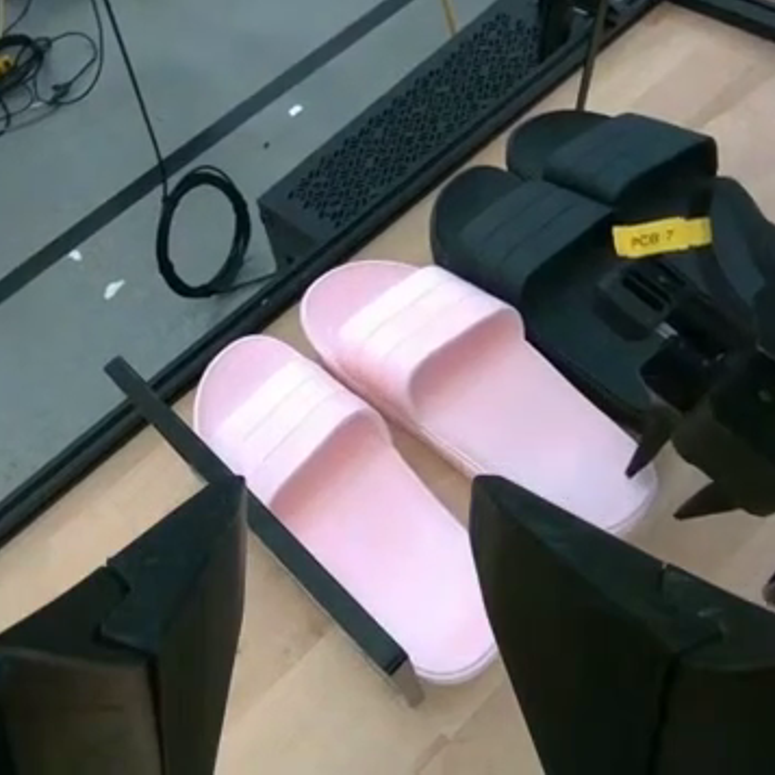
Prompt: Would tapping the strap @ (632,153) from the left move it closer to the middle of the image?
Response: no

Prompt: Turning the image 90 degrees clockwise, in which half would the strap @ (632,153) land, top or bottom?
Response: bottom

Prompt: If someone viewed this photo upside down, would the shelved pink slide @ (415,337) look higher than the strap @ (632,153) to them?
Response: yes

